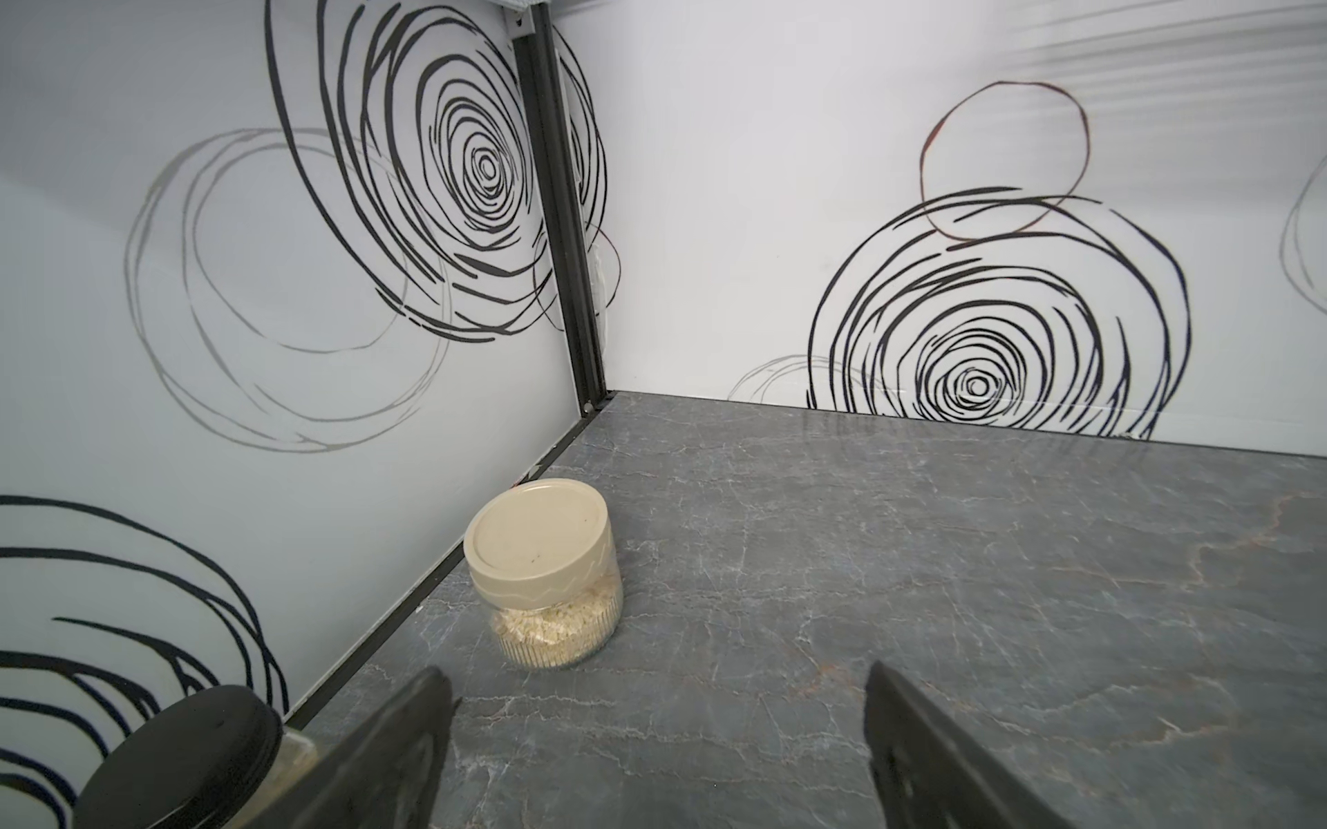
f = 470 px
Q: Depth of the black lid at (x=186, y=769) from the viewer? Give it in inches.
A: ~5.2 in
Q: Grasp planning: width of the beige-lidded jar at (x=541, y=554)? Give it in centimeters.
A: ~7.4 cm
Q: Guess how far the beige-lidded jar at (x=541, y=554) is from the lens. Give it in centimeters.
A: ~24.1 cm
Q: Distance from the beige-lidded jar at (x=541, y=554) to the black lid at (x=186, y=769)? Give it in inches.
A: ~5.3 in
